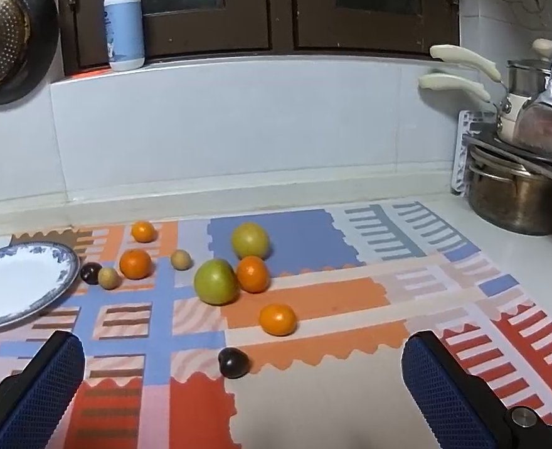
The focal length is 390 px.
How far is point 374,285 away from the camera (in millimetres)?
442

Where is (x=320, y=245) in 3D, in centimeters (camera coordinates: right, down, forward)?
(6.2, 2.9, 53.1)

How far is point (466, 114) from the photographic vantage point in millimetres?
625

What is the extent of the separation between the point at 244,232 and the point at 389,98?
0.359m

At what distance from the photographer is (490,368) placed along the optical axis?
1.002 ft

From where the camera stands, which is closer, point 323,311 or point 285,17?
point 323,311

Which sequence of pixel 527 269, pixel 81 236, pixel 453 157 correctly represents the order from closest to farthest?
pixel 527 269 → pixel 81 236 → pixel 453 157

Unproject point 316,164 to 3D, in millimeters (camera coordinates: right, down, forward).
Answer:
(70, -101, 654)

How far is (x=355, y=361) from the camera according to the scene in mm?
333

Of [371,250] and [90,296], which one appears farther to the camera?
[371,250]

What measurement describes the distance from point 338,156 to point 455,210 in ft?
0.758

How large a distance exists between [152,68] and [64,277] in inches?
13.11

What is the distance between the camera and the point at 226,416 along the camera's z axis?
0.907 feet

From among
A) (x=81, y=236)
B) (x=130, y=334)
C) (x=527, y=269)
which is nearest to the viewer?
(x=130, y=334)

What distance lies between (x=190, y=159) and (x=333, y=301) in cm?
33.4

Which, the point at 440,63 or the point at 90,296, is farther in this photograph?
the point at 440,63

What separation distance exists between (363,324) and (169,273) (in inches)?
9.59

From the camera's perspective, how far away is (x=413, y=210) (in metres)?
0.627

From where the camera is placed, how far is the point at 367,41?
641mm

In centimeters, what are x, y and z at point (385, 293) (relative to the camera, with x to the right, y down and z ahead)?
(12.6, 7.9, 42.8)

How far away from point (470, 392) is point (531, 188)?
576 millimetres

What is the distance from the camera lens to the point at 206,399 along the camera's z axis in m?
0.292

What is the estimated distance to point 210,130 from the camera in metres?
0.592
